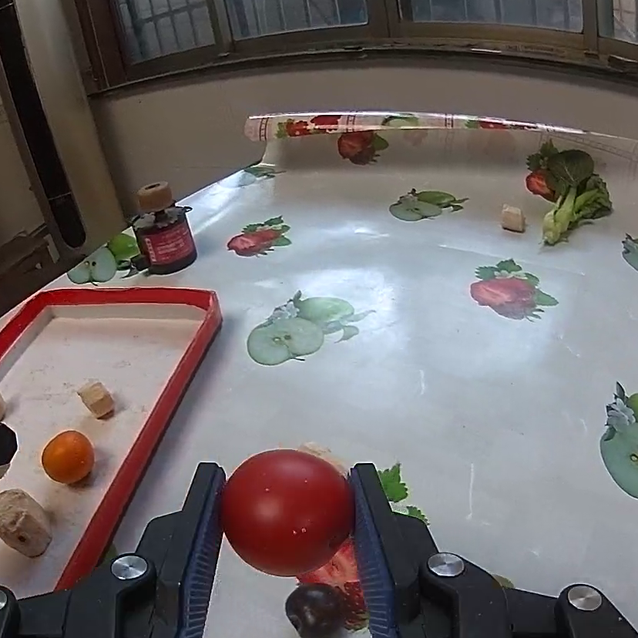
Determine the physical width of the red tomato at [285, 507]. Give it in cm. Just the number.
3.0
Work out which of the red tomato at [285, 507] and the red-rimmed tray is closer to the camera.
red tomato
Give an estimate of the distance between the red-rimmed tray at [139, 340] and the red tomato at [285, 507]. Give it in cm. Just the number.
31.5
